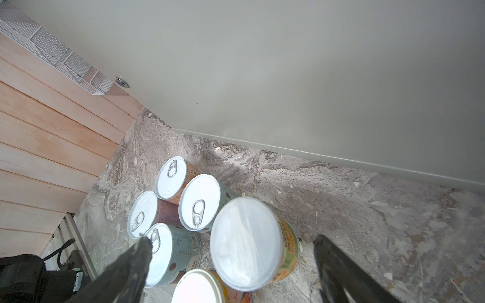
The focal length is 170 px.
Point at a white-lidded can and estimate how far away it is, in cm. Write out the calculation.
Position in the image: (206, 195)
Edge pixels: (184, 226), (219, 182)
Apparent span = √((219 - 184)² + (226 - 182)²) = 56 px
Physical span ≈ 7.5 cm
Distance from the camera = focal length × physical span / apparent span = 170 × 7.5 / 56 = 22.8 cm
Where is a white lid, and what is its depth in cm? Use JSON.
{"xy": [246, 240], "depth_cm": 15.8}
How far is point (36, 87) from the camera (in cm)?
51.2
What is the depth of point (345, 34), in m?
0.095
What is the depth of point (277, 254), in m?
0.143
